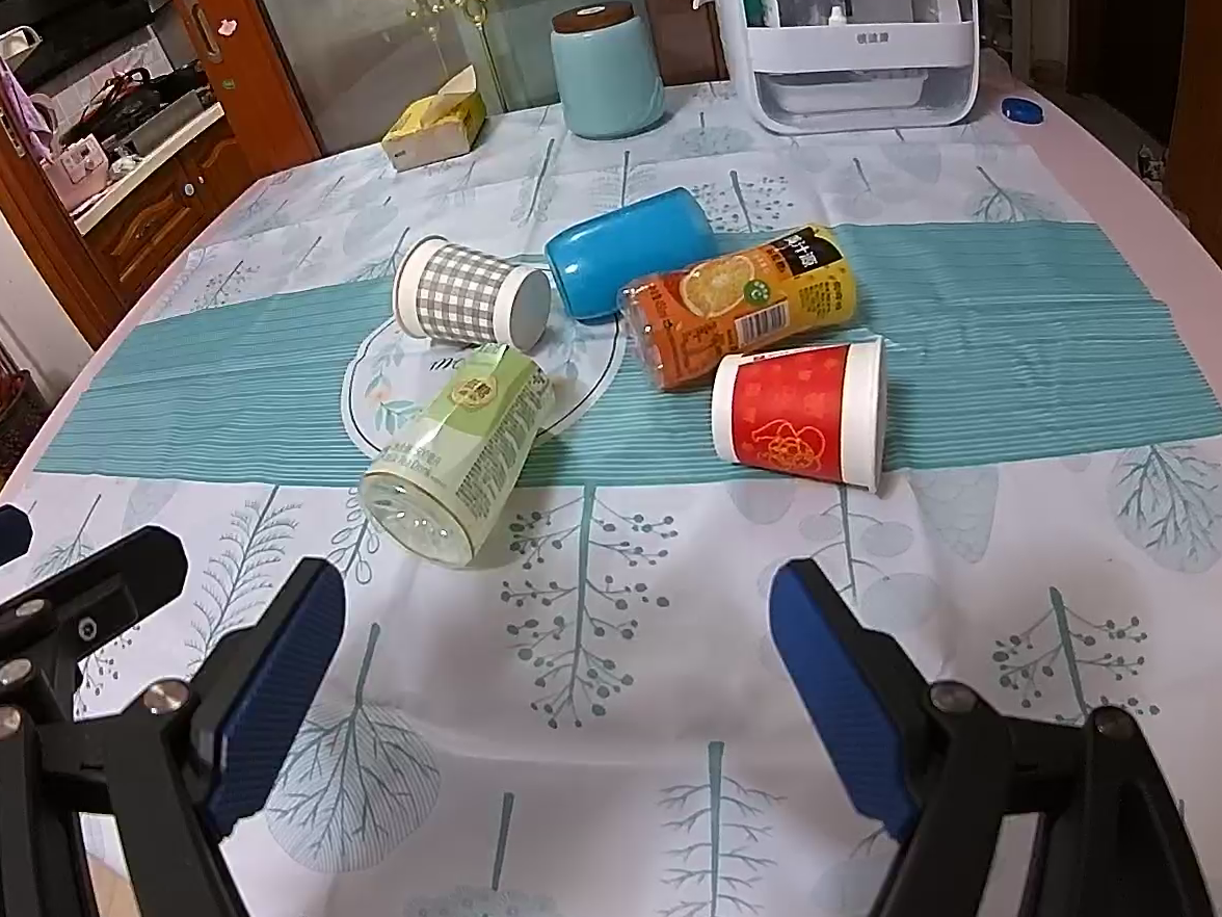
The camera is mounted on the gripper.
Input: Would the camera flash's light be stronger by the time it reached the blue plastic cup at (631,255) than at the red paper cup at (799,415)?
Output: no
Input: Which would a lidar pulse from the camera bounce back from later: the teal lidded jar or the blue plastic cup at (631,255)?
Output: the teal lidded jar
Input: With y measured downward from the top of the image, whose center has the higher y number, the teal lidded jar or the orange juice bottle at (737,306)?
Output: the orange juice bottle
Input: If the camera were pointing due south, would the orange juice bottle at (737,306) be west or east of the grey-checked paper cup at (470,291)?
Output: west
